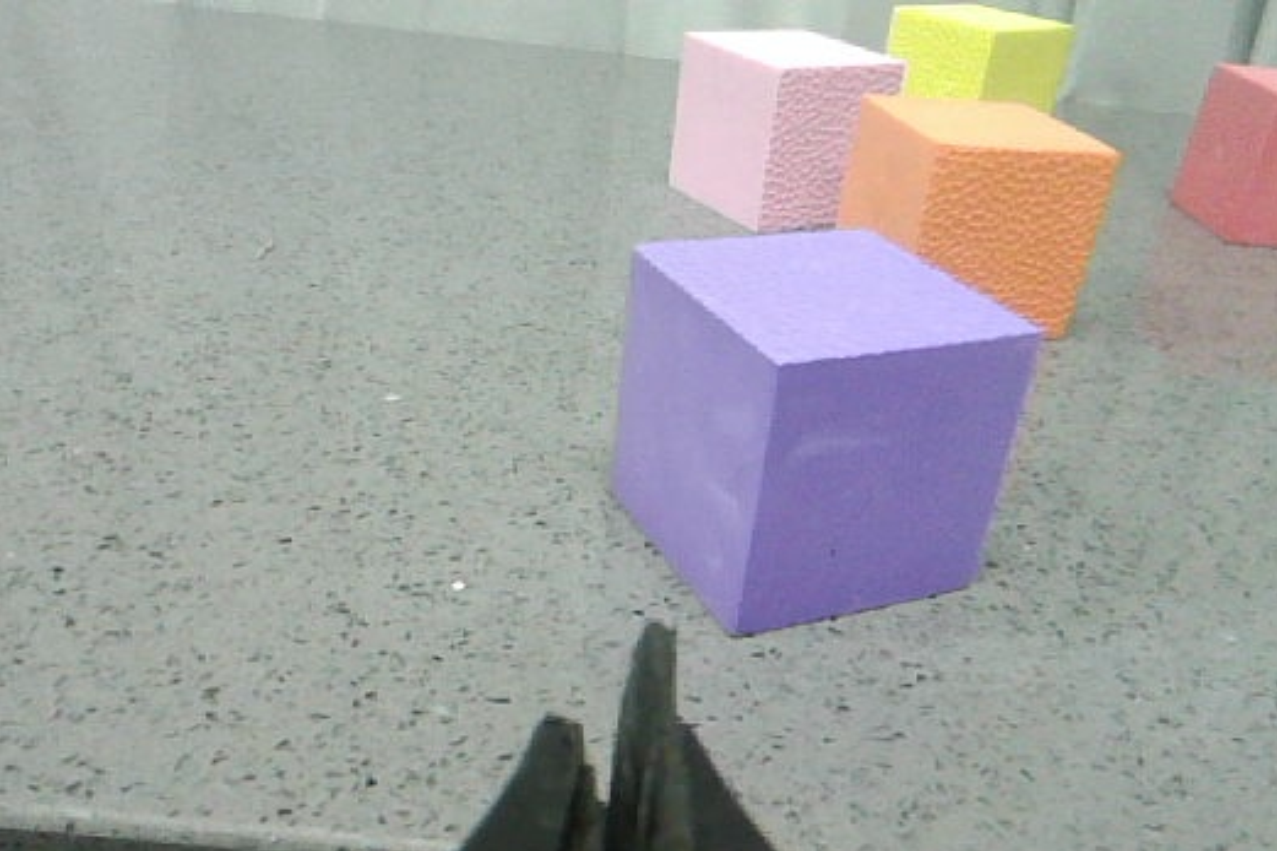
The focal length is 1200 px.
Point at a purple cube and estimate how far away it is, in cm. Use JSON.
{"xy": [817, 427], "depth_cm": 21.6}
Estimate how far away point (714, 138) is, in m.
0.47
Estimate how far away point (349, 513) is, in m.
0.26
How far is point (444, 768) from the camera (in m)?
0.20
